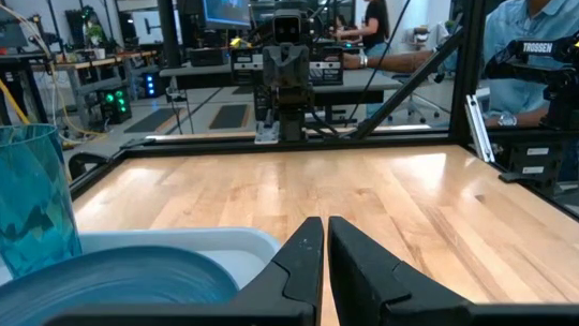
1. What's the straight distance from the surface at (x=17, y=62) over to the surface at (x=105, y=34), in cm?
160.0
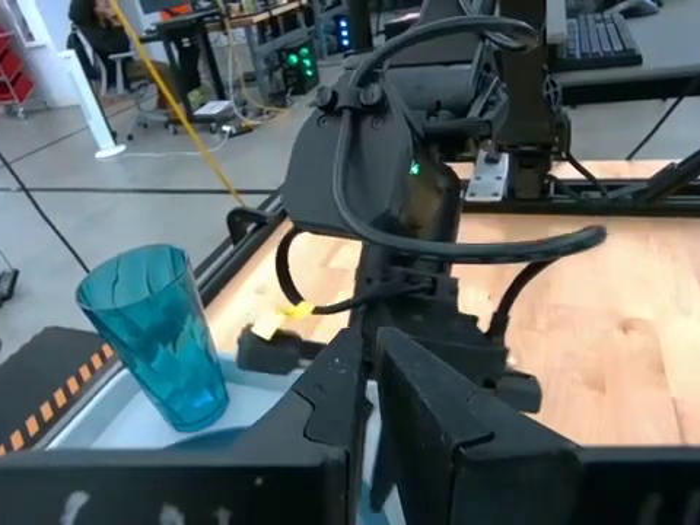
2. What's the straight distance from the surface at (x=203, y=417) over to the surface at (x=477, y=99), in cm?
35.3
